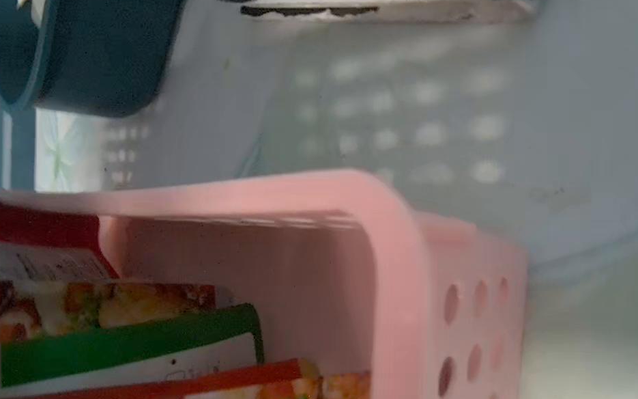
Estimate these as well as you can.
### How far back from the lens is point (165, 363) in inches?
6.1

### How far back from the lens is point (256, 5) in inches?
8.0

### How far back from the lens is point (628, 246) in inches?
4.5

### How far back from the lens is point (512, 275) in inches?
4.9

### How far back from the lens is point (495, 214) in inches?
5.7

